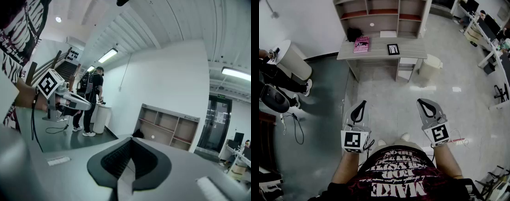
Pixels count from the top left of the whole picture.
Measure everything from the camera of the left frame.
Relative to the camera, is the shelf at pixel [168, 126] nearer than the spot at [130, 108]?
yes
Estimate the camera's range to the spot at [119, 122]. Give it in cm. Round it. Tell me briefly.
The depth of the spot at [119, 122] is 164 cm.
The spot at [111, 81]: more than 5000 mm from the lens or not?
no
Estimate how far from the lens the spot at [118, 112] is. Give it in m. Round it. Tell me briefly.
The estimated depth of the spot at [118, 112] from the camera is 1.78 m.
